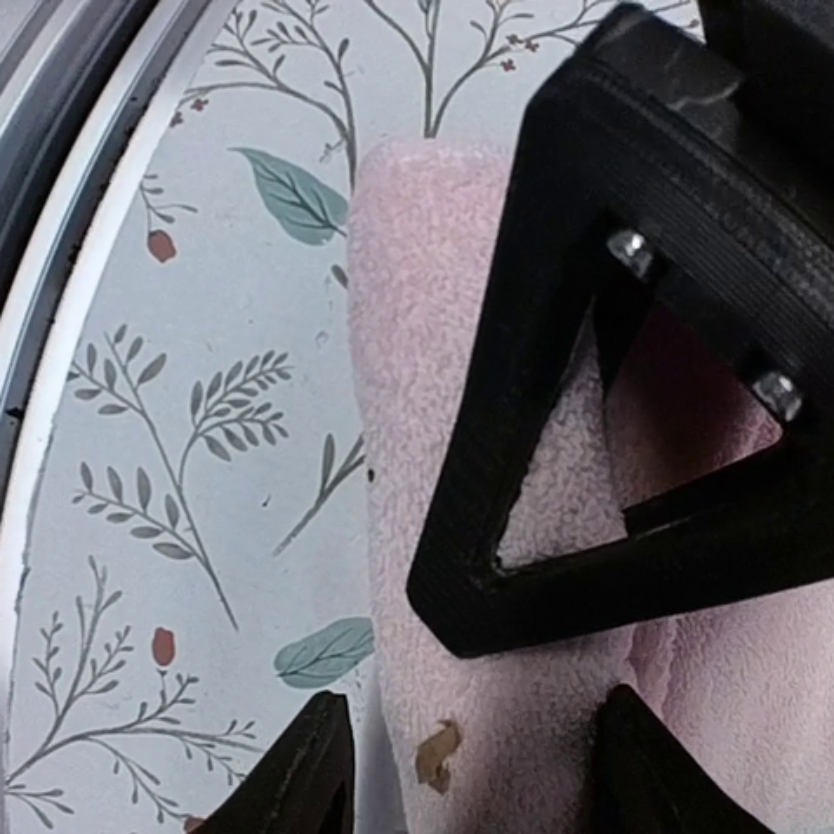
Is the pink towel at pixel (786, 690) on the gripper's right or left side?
right
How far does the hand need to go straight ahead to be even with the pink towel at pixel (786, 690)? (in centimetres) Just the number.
1.5
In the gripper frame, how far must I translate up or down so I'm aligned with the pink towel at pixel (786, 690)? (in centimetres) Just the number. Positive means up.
-2.3
